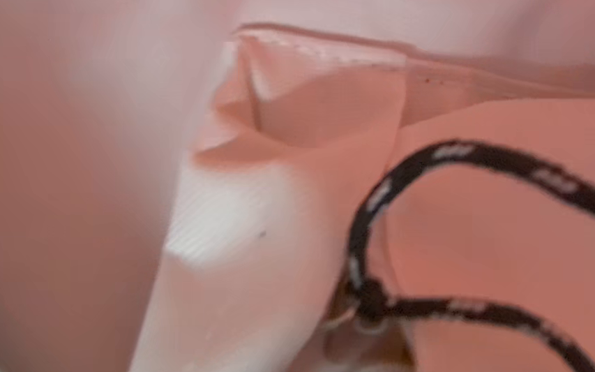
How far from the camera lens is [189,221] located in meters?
0.088

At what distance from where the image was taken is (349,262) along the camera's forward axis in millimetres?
93

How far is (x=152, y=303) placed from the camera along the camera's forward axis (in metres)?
0.088

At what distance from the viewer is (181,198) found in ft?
0.289

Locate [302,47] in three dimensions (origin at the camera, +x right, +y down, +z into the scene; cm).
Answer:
(0.1, -2.8, 9.7)

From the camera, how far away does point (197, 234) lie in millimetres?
88

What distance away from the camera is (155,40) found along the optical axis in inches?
3.98

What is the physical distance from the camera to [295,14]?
0.097 meters

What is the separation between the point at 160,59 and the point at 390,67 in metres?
0.049

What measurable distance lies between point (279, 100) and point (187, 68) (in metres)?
0.021

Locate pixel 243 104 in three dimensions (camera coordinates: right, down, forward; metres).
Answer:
(-0.011, -0.016, 0.098)

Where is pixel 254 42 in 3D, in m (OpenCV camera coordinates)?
(-0.009, -0.028, 0.097)

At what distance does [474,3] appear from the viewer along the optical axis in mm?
93

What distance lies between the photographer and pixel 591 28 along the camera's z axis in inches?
3.61
